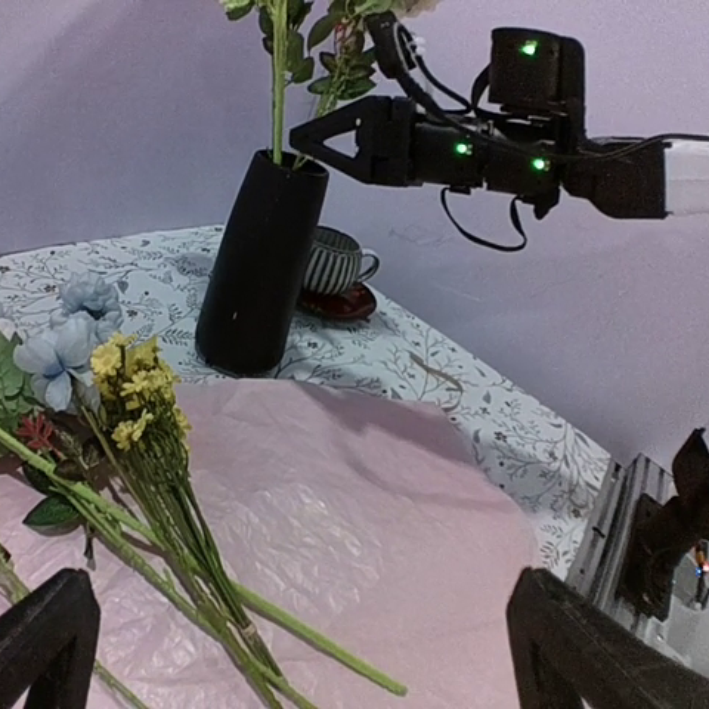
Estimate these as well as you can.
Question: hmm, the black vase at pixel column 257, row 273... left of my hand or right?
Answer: left

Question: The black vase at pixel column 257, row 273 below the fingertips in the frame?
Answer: no

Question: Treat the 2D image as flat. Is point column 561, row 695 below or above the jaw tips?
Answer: below

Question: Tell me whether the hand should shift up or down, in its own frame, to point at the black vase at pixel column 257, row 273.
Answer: down

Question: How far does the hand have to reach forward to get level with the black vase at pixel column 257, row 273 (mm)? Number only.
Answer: 373

